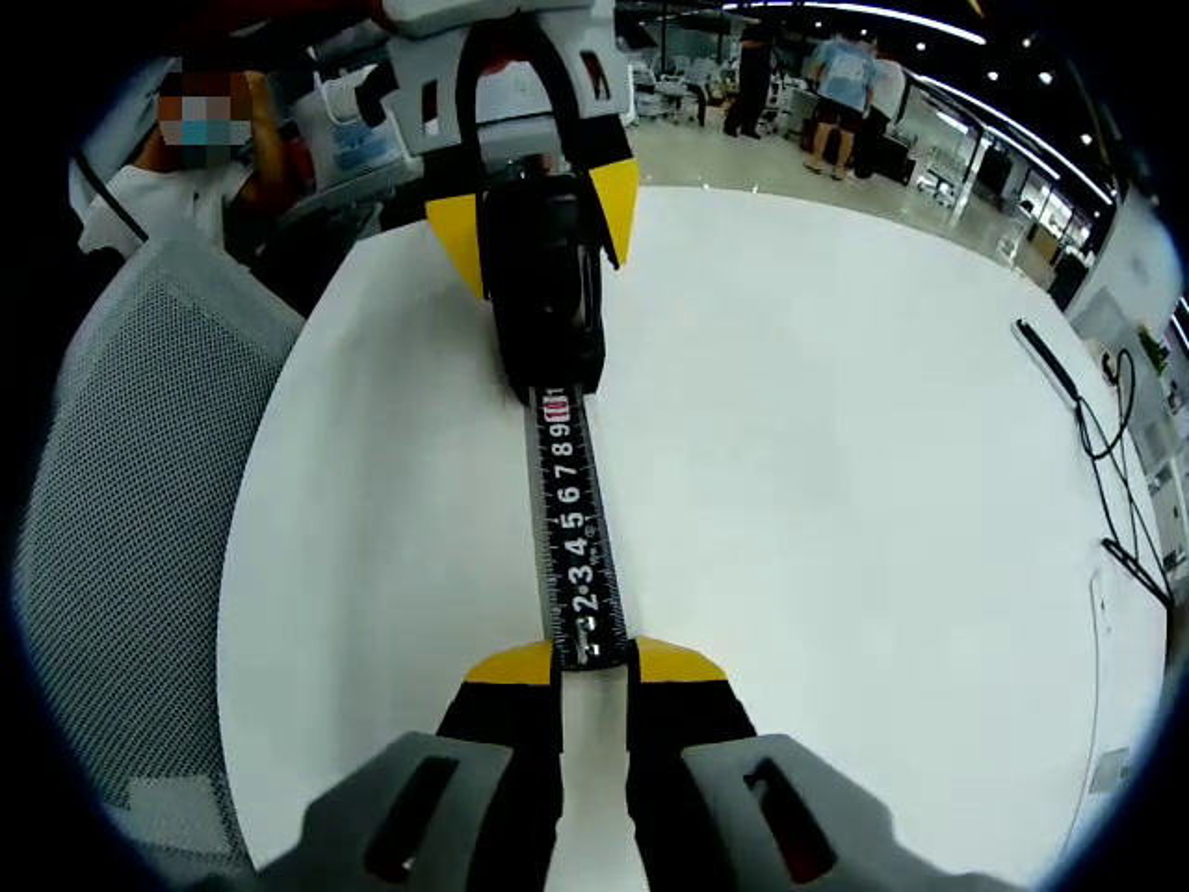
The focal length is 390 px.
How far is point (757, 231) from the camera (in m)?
0.27
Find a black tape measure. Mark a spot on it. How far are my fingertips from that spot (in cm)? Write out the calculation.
Where the fingertips would meet: at (610, 640), depth ≈ 12.5 cm
Black tape measure: at (571, 524), depth ≈ 13.8 cm
Forward = object depth − fingertip depth = 13.8 − 12.5 = 1.3 cm
Right of the fingertips ≈ -1.4 cm
Down from the fingertips ≈ -3.9 cm
Total distance = √(forward² + right² + down²) = √(1.3² + (-1.4)² + (-3.9)²) = 4.3 cm
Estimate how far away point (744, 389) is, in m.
0.18
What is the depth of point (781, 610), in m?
0.13
